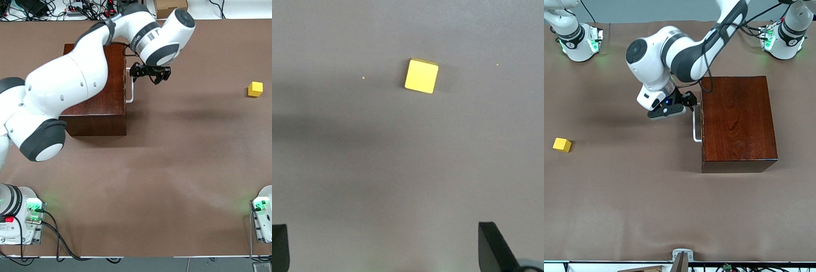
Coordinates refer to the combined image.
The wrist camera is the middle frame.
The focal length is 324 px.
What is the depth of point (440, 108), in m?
0.610
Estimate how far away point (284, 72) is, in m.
0.611
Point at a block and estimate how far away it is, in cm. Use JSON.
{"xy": [422, 74], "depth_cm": 54.9}
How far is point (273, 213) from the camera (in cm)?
69.2
